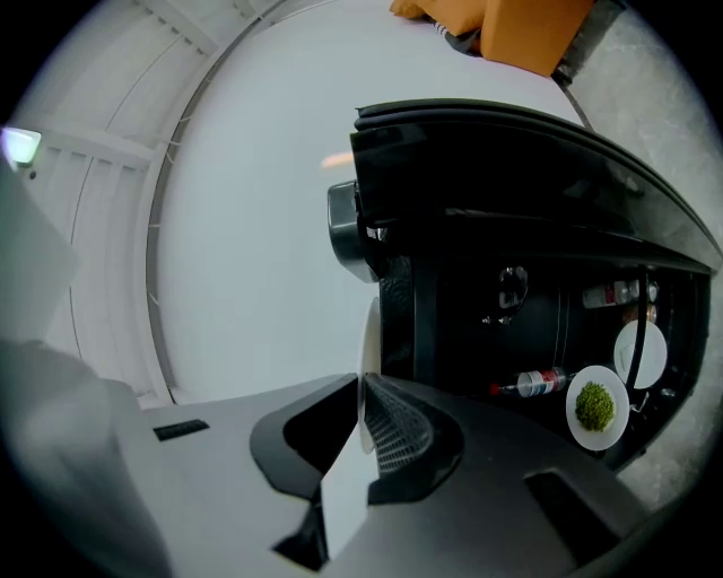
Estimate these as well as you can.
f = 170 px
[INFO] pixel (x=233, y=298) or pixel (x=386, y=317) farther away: pixel (x=233, y=298)
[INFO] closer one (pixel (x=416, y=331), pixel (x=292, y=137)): pixel (x=416, y=331)
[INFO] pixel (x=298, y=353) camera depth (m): 0.53
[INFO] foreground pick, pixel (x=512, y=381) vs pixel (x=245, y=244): pixel (x=512, y=381)
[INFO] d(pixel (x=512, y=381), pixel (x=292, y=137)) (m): 1.03
